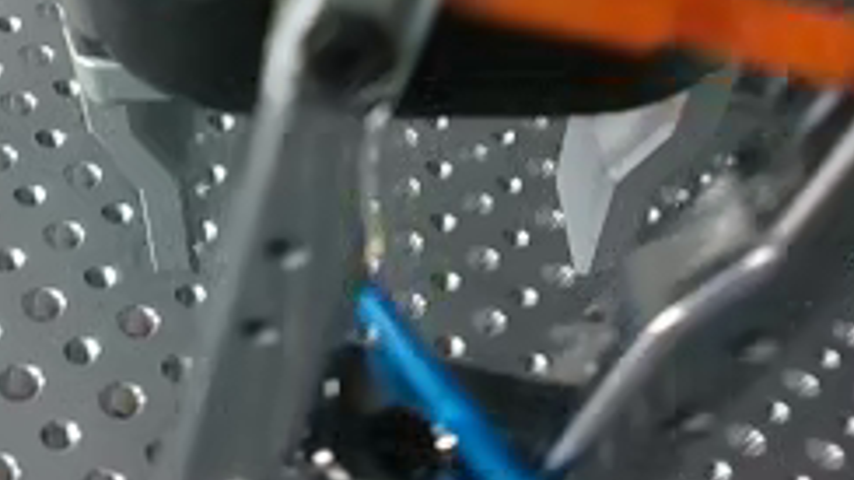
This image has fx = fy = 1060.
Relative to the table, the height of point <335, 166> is fifteen centimetres.
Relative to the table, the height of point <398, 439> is twelve centimetres.
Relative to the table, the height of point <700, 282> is fourteen centimetres.
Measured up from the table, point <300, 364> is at thirteen centimetres.
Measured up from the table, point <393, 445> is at twelve centimetres.
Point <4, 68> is zero centimetres above the table.
